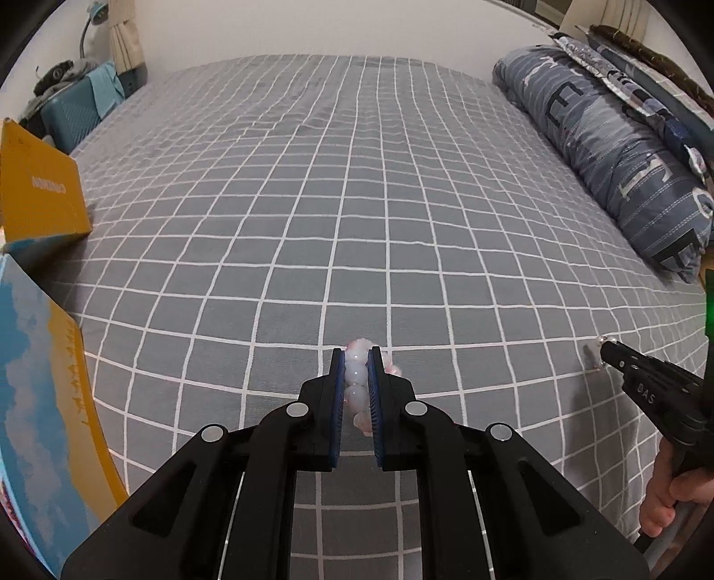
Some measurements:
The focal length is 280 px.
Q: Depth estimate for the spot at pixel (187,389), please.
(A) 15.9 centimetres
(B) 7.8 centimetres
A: A
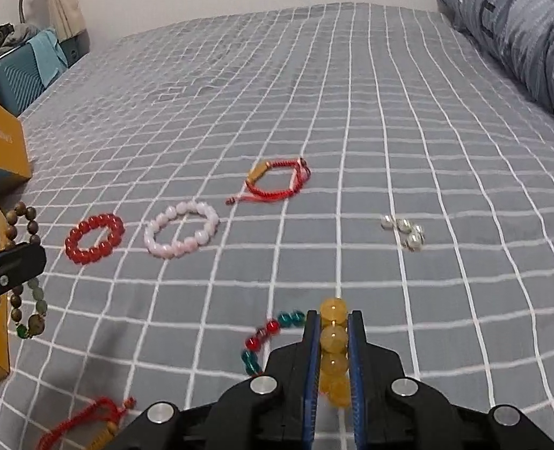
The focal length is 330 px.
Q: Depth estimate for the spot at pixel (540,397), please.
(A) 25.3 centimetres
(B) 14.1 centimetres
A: B
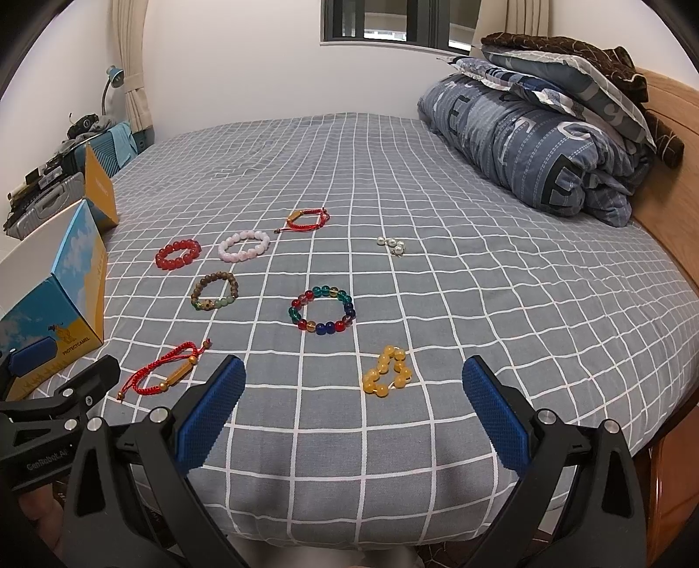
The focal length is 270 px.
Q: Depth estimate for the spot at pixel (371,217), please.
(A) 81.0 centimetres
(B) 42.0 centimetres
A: B
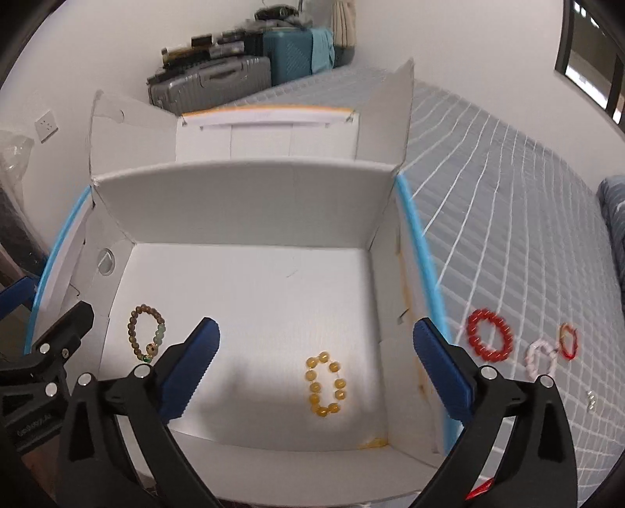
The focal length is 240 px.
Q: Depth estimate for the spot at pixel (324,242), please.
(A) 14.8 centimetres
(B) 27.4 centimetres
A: B
